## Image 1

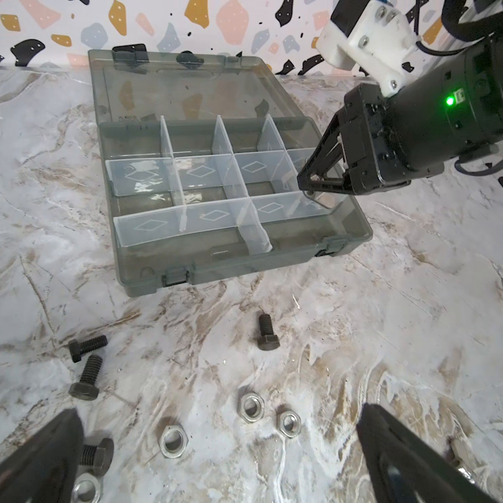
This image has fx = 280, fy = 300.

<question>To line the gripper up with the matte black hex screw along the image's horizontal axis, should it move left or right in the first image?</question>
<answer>Left.</answer>
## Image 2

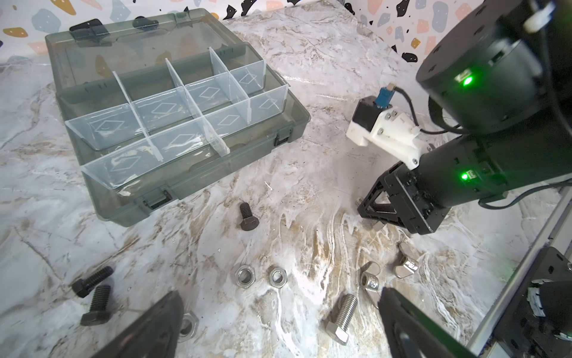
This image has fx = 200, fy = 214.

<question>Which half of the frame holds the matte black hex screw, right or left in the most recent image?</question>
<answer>Left.</answer>
